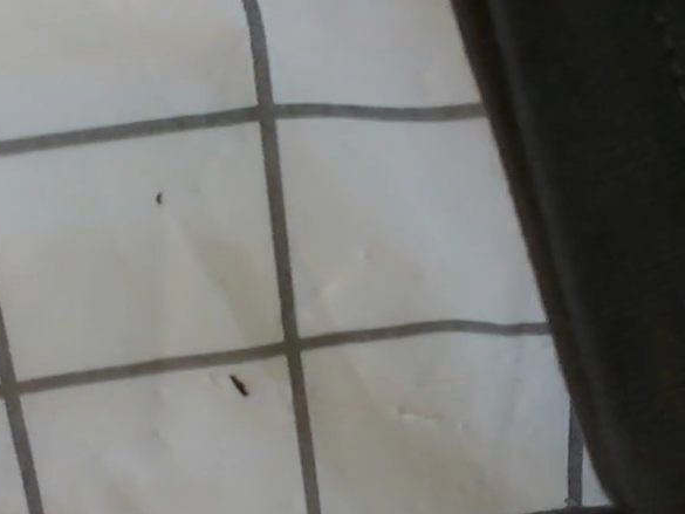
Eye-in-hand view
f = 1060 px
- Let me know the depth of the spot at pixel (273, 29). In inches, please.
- Along the camera's viewing axis, the spot at pixel (273, 29) is 6.8 inches out.
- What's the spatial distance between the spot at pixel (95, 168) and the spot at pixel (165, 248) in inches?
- The Euclidean distance from the spot at pixel (95, 168) to the spot at pixel (165, 248) measures 0.7 inches.
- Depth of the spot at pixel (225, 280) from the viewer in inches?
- The spot at pixel (225, 280) lies at roughly 7.2 inches from the camera.
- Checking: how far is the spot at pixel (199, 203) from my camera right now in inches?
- The camera sees the spot at pixel (199, 203) at a depth of 7.0 inches.
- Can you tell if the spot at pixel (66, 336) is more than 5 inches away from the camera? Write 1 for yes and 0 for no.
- 1
